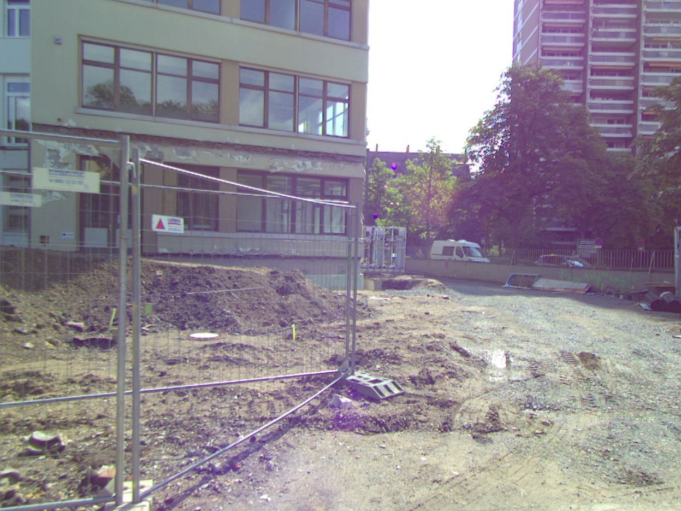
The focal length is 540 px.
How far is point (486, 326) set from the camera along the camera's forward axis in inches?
462

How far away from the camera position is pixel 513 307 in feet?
51.6

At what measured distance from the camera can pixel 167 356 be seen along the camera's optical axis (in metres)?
7.30

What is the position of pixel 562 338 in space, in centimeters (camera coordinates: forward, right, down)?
(1028, 425, 152)

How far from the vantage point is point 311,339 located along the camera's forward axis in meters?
9.22

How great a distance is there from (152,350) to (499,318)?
334 inches

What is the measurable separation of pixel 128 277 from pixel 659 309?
13.7 metres

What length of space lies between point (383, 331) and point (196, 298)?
3.66 meters

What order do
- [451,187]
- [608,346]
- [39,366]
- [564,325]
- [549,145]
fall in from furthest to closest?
[451,187] > [549,145] > [564,325] > [608,346] > [39,366]

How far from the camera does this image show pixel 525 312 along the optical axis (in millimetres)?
14655

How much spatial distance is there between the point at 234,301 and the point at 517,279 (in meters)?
20.5

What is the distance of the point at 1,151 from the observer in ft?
83.4

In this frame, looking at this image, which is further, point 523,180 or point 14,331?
point 523,180

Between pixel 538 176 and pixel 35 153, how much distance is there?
2556 centimetres

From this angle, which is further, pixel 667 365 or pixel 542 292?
pixel 542 292

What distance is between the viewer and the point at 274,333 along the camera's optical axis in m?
9.30

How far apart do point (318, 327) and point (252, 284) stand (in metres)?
2.50

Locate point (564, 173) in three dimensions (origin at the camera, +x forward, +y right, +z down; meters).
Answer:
(30.26, 12.61, -4.42)

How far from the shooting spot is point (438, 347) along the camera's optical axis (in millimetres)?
8641

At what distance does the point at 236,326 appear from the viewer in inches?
370

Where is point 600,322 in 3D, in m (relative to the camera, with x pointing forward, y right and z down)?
(12.60, 6.12, 1.52)

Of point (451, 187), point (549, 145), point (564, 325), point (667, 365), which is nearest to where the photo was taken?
point (667, 365)

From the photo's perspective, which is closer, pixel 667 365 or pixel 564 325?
pixel 667 365
